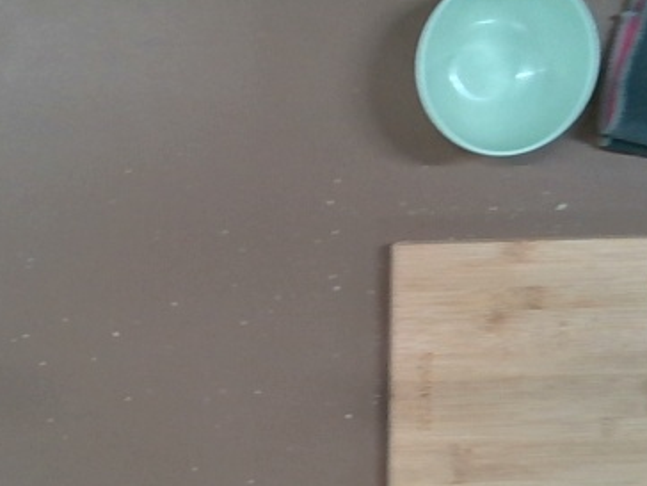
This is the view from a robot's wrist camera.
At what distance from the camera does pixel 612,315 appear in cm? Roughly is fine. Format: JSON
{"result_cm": 55}
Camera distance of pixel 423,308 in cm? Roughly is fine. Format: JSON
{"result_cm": 54}
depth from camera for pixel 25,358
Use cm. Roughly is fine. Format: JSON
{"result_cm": 55}
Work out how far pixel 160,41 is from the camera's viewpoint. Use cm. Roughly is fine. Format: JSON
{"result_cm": 51}
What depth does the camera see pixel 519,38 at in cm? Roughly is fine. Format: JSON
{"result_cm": 51}
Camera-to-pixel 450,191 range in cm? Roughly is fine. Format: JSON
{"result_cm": 54}
